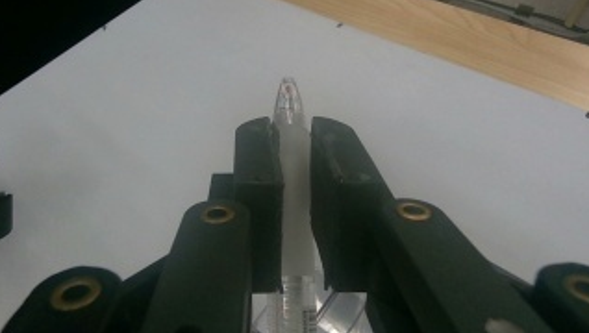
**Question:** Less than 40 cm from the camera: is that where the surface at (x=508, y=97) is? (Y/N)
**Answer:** Y

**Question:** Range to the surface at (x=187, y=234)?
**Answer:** 6.7 cm or so.

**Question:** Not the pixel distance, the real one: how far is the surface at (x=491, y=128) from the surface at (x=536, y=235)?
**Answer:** That's roughly 8.0 cm.

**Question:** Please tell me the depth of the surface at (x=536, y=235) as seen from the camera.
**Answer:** Approximately 24.1 cm.

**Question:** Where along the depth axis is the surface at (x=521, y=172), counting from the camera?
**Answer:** Its depth is about 26.5 cm.

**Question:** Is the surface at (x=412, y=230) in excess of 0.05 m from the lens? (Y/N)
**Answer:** Y

